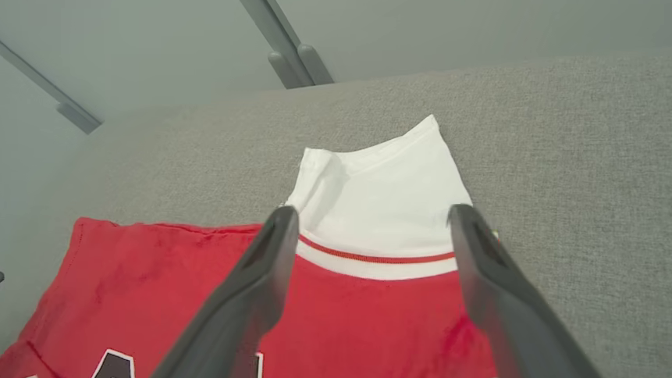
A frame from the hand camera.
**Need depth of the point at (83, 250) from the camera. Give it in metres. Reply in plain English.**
Estimated at 0.387 m.

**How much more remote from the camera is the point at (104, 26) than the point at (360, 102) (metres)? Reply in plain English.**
0.460 m behind.

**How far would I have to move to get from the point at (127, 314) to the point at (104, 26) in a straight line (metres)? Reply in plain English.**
About 0.744 m.

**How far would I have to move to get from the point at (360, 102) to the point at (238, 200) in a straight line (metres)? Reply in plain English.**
Around 0.142 m.

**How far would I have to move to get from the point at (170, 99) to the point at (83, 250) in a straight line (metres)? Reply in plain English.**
Around 0.720 m.

